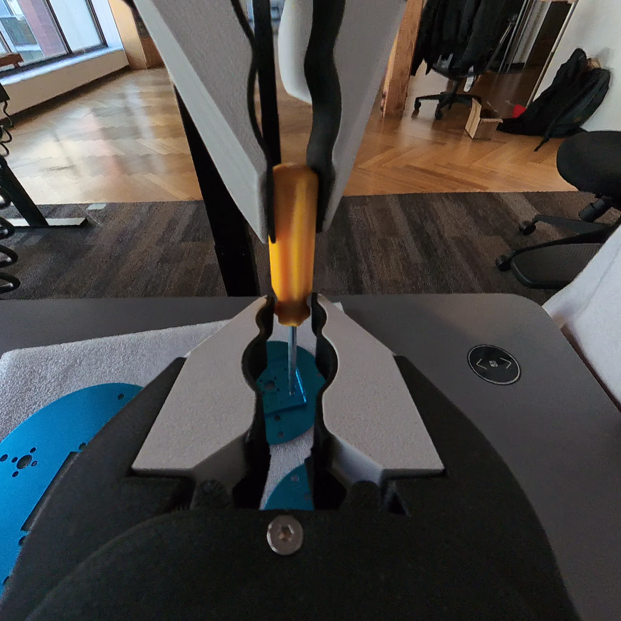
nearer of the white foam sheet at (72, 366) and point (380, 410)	point (380, 410)
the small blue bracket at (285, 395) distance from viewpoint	20 centimetres
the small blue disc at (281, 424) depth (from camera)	19 centimetres
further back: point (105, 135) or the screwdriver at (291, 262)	point (105, 135)
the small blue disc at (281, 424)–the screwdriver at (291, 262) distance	12 centimetres
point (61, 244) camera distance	160 centimetres
